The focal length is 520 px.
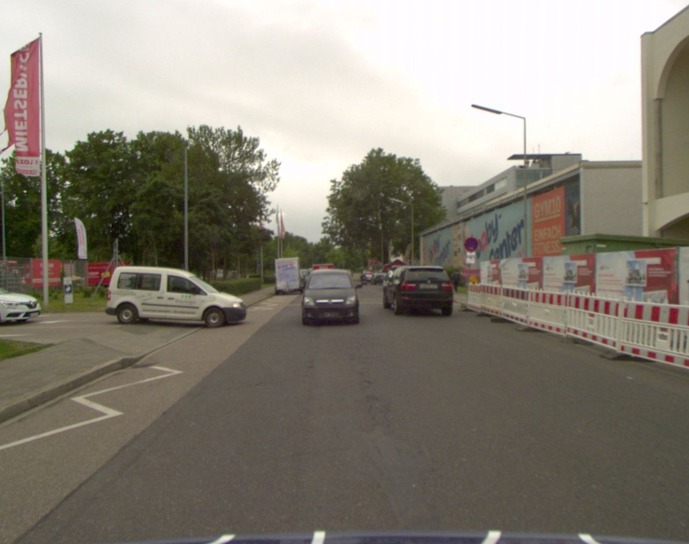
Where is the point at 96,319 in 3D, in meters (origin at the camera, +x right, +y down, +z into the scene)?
(-9.01, 1.72, 18.23)

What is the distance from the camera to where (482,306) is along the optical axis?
17910mm

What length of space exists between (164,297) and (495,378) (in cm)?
1093

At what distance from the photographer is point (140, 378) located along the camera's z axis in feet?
29.2

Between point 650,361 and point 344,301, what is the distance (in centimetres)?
829

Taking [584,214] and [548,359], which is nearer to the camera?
[548,359]

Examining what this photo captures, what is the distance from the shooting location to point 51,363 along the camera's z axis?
9.73 metres

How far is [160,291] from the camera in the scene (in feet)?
55.9

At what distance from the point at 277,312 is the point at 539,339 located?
11244 millimetres

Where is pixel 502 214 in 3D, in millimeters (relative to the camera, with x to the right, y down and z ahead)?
(12706, -4725, 43007)

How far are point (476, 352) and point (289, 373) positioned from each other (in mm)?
4147

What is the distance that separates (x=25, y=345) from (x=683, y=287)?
14.3 metres

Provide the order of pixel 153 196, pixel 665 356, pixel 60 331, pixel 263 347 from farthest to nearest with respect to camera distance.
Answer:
pixel 153 196, pixel 60 331, pixel 263 347, pixel 665 356

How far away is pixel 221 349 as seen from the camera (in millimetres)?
11740

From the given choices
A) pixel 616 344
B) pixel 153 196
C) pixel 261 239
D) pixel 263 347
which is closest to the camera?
pixel 616 344

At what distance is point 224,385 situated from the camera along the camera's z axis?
793 centimetres

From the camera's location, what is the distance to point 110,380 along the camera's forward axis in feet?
29.1

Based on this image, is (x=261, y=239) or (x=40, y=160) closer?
(x=40, y=160)

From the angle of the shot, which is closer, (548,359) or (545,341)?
(548,359)

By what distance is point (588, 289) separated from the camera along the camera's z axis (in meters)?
14.5

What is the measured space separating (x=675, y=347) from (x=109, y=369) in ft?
30.7

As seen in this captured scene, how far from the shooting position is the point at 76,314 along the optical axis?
2073 cm

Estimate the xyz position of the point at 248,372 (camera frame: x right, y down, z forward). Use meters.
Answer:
(-1.70, 1.74, 8.85)
